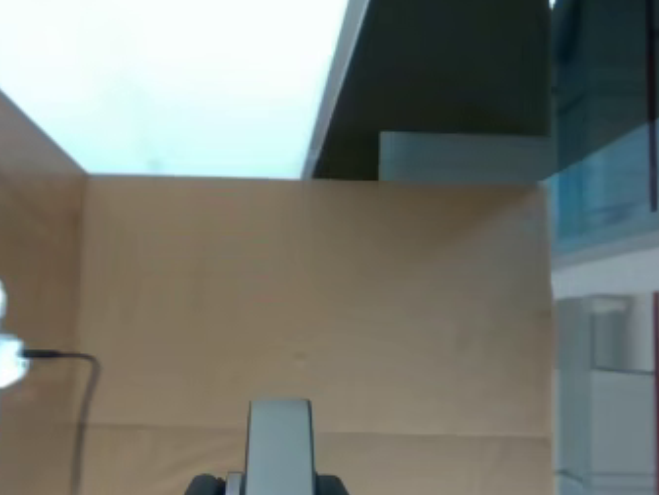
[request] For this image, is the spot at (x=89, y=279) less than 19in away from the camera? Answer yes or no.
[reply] No.
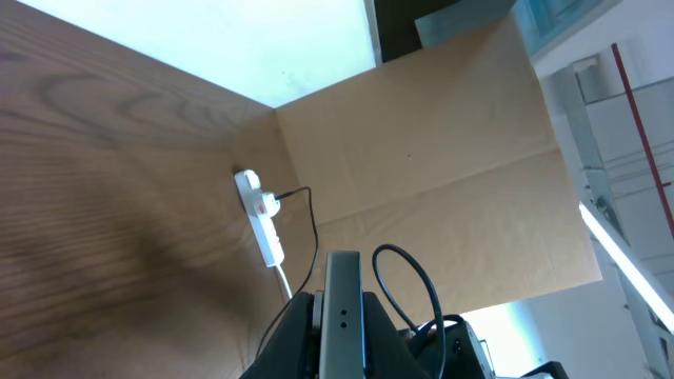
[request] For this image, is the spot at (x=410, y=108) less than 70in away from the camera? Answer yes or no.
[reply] Yes.
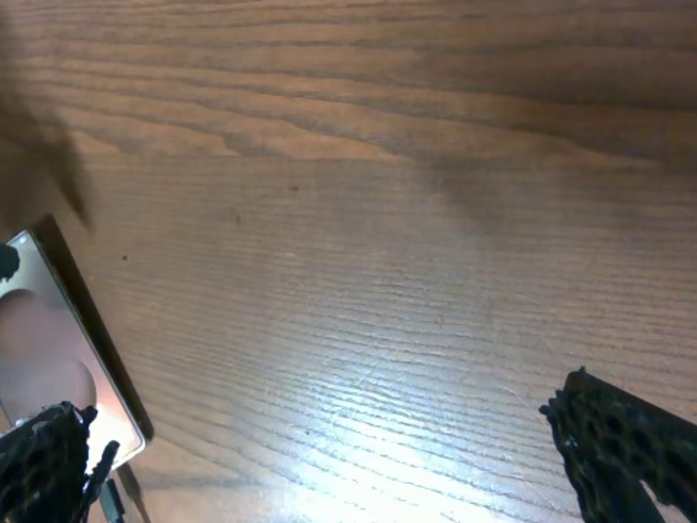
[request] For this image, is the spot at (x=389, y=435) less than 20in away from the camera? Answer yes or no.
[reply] Yes.
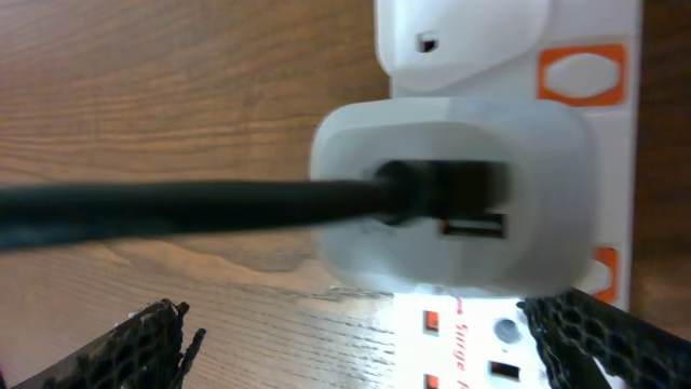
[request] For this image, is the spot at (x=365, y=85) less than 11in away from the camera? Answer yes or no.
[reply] Yes.
